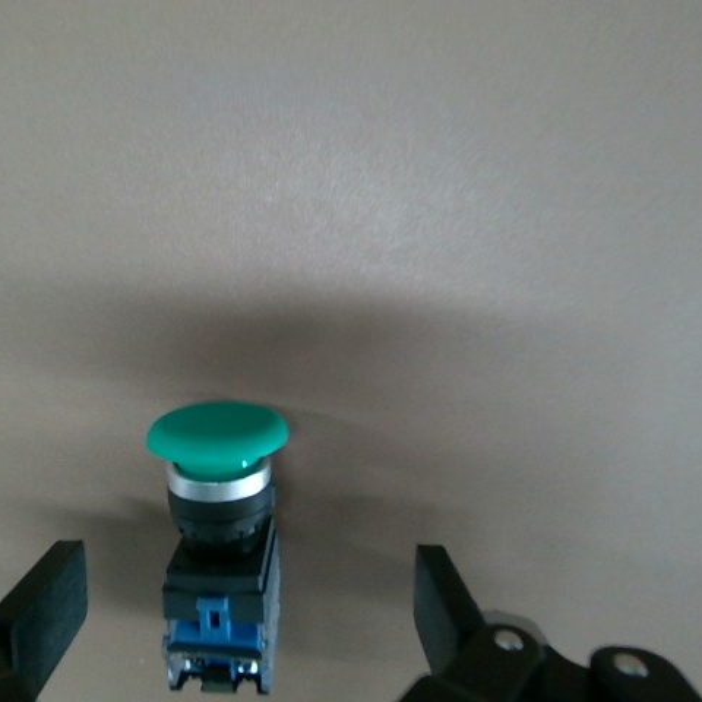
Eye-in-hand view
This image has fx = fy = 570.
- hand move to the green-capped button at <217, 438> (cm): left by 1, up by 4, back by 1
